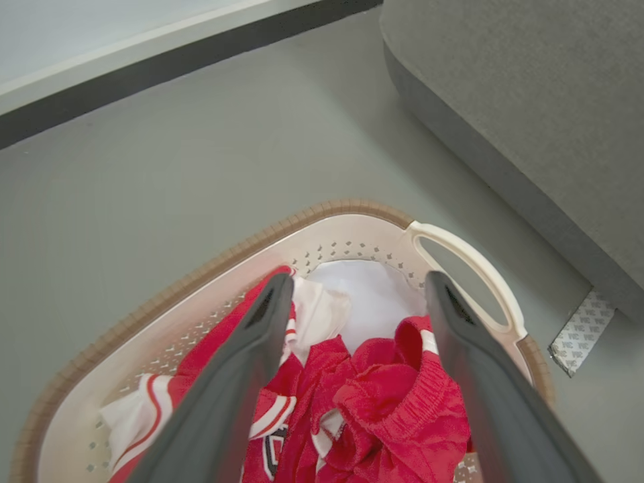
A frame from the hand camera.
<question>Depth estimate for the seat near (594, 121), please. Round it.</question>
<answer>It's about 0.25m away.</answer>
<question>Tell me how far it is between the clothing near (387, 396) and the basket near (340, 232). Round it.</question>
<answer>I'd say 0.14m.</answer>
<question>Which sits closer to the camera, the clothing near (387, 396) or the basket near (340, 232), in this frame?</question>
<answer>The clothing is the nearer one.</answer>
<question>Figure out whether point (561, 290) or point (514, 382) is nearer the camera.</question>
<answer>Point (514, 382), by the look of it.</answer>
